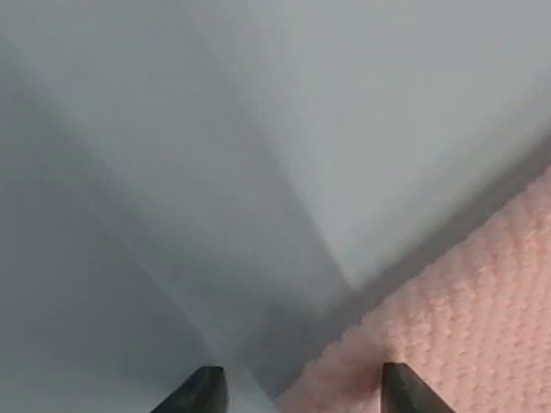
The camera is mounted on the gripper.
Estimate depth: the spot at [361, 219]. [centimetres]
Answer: 14
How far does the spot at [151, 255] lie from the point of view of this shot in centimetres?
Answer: 13
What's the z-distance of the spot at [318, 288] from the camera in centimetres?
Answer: 14
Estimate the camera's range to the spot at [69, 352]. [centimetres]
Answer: 13
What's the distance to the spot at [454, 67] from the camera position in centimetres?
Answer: 14
